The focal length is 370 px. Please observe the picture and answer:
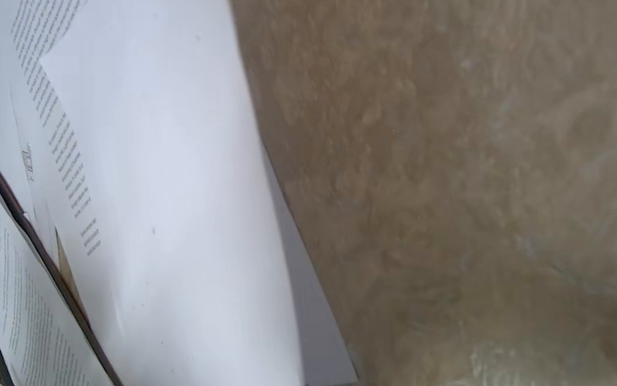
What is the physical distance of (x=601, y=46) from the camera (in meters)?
0.078

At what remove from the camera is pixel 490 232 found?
95mm

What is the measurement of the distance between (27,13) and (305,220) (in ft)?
0.817

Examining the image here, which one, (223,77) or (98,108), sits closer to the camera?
(223,77)

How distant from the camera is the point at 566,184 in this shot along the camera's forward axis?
0.084m

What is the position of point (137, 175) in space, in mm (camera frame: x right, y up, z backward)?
(-88, 8, -190)

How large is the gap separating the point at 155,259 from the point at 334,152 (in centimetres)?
12.1

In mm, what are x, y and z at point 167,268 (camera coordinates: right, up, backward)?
(-71, -36, -184)

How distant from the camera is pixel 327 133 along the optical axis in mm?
121

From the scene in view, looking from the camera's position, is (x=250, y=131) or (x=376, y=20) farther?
(x=250, y=131)

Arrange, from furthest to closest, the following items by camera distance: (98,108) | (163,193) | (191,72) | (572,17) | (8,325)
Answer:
(8,325), (98,108), (163,193), (191,72), (572,17)

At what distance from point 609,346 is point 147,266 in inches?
7.53

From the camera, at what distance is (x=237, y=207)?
0.487 ft

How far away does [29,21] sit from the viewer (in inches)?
9.66

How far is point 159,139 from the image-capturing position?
0.173 metres

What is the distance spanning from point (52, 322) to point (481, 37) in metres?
0.352

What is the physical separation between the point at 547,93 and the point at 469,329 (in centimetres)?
5.9

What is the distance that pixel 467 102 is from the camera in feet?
0.311

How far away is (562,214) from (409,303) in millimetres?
46

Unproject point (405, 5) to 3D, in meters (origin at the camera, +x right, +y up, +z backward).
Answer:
(0.026, 0.046, -0.101)

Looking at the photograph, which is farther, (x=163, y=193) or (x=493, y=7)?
(x=163, y=193)

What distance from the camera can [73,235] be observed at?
254mm

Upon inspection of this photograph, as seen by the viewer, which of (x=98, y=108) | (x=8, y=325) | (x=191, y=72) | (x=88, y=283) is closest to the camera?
(x=191, y=72)
